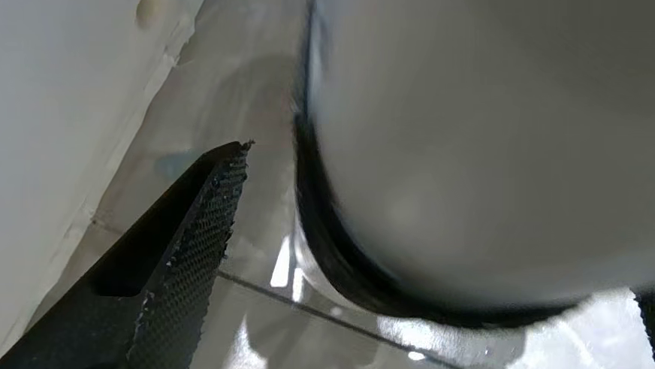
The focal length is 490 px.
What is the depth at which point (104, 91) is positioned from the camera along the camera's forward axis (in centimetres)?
20.9

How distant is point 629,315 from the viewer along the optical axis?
0.22 meters

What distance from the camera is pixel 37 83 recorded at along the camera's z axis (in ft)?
0.57

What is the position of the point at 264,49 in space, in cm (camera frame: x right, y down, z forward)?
(-2.9, -6.4, 23.4)

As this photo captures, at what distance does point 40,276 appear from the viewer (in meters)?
0.21

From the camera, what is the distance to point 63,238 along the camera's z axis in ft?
0.71

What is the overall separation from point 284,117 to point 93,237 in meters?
0.10

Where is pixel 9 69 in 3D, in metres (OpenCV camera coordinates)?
(-0.099, -0.036, 0.162)

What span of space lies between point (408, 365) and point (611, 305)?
105 millimetres

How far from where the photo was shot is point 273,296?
21.3 centimetres

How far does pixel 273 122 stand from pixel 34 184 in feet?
0.32

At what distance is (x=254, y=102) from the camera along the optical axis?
229 mm

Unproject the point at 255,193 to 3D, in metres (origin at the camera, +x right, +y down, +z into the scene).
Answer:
(-0.032, 0.004, 0.222)

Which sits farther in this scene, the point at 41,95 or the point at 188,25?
the point at 188,25

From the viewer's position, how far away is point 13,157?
178 millimetres

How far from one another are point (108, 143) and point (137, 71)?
1.37 inches

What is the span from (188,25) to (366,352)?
0.17m

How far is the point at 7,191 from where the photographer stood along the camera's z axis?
182 mm

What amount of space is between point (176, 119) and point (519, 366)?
0.19m
